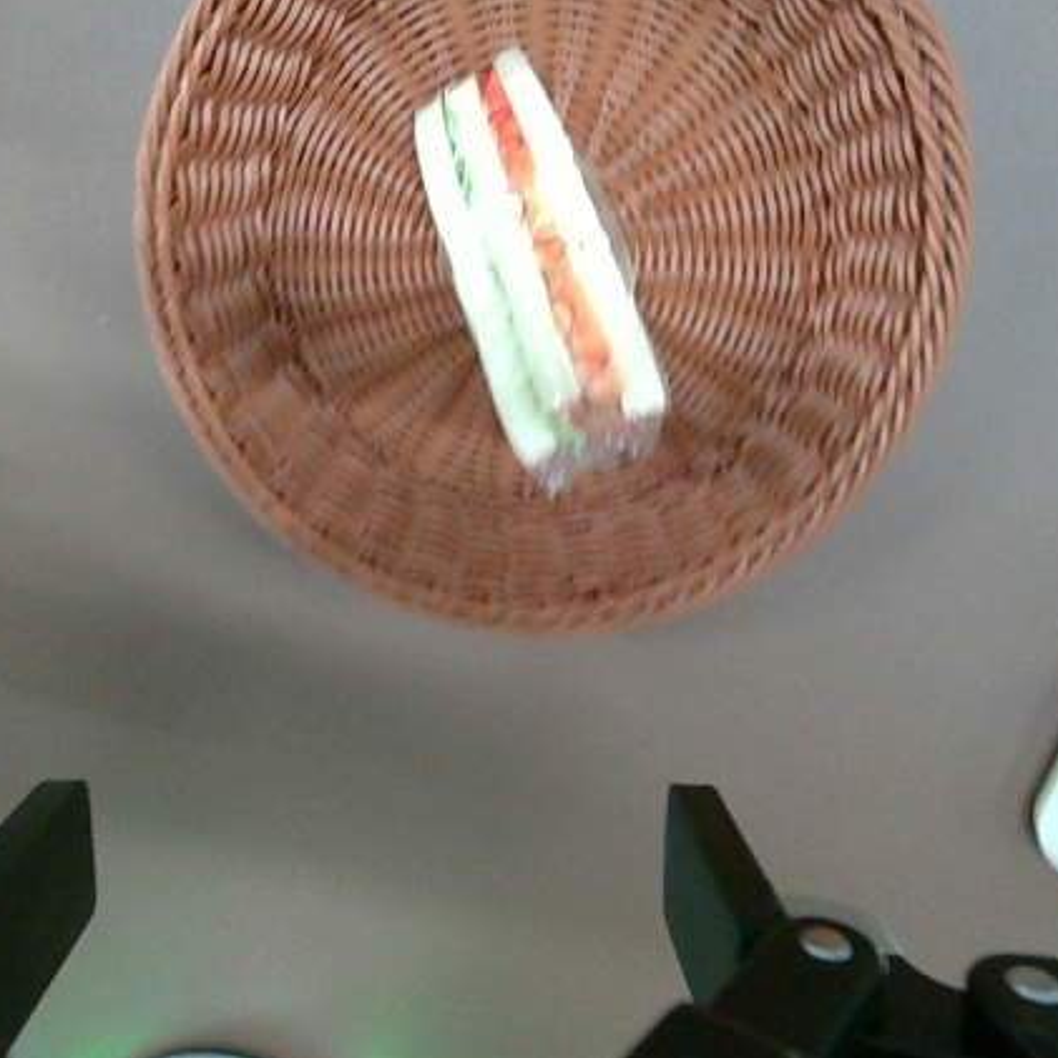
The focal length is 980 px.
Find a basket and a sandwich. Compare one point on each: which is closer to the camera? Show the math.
Basket: at (302, 451), depth ≈ 40.3 cm
Sandwich: at (534, 260), depth ≈ 30.8 cm
Comparison: 30.8 < 40.3
Closer to the camera: sandwich
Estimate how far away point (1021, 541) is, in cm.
42.0
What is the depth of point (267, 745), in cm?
49.3
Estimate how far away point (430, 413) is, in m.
0.412
